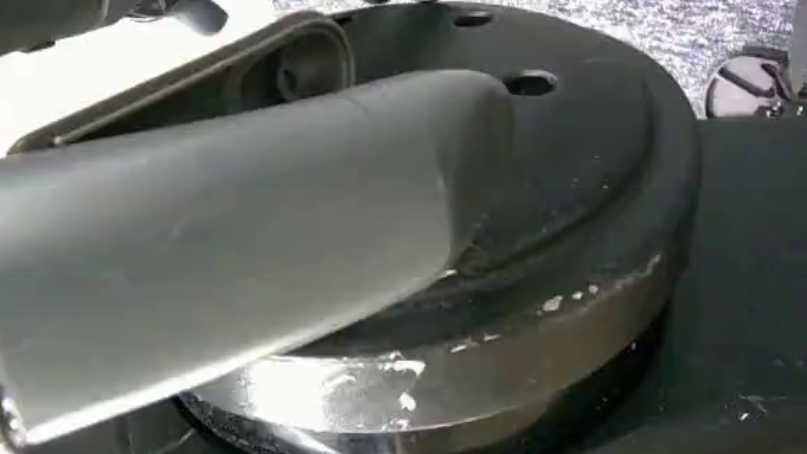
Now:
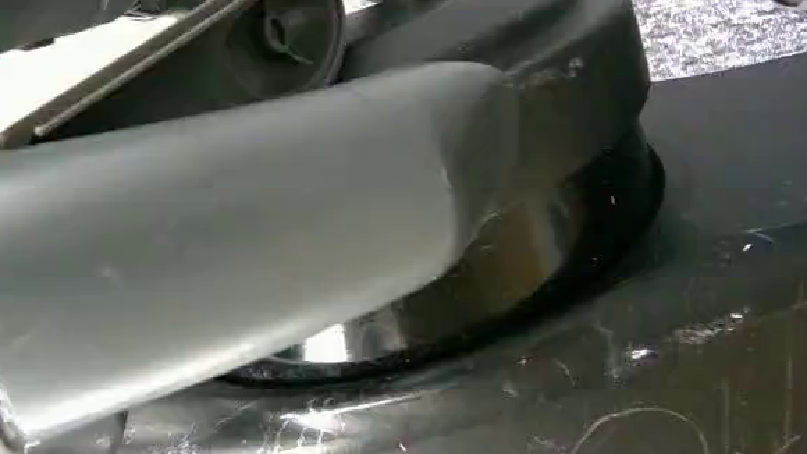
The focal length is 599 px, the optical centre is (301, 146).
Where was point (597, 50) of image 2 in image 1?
[675, 239]
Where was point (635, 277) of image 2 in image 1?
[638, 429]
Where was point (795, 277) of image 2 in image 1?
[776, 451]
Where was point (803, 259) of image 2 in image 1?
[788, 435]
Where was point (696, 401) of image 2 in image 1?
out of view
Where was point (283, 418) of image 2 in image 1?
out of view
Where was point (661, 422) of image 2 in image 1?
out of view
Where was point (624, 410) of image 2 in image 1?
out of view
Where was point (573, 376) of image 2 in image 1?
out of view
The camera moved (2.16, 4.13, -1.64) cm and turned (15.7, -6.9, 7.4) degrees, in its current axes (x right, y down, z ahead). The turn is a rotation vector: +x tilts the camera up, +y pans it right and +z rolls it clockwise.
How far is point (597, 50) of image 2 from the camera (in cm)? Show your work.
In image 1: (675, 239)
Lens distortion: small
With the camera's turn undone = (675, 239) rotated by (-15.7, 6.9, -7.4) degrees = (842, 372)
Parallax in y = 372 - 50 = 322 px
Pixels from centre = 372 - 146 = 226 px
Depth = (focal length * move down - pixels from centre * move ahead) / parallax = (599 * 4.13 - 226 * (-1.64)) / 322 = (2473.87 - (-370.64)) / 322 = 2844.51 / 322 = 8.8 cm
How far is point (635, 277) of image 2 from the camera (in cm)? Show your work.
In image 1: (638, 429)
Lens distortion: small
With the camera's turn undone = (638, 429) rotated by (-15.7, 6.9, -7.4) degrees = (880, 639)
Parallax in y = 639 - 277 = 362 px
Pixels from centre = 639 - 146 = 493 px
Depth = (focal length * move down - pixels from centre * move ahead) / parallax = (599 * 4.13 - 493 * (-1.64)) / 362 = (2473.87 - (-808.52)) / 362 = 3282.39 / 362 = 9.1 cm
